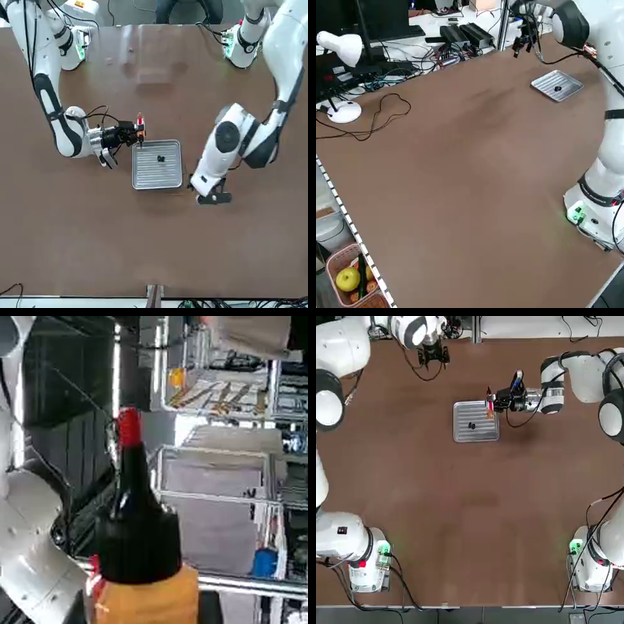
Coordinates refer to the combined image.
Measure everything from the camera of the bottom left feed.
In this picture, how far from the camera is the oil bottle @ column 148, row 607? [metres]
0.13 metres
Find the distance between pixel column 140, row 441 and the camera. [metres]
0.13 metres
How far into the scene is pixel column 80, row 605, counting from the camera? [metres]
0.14 metres
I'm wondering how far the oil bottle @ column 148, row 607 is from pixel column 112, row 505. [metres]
0.03 metres
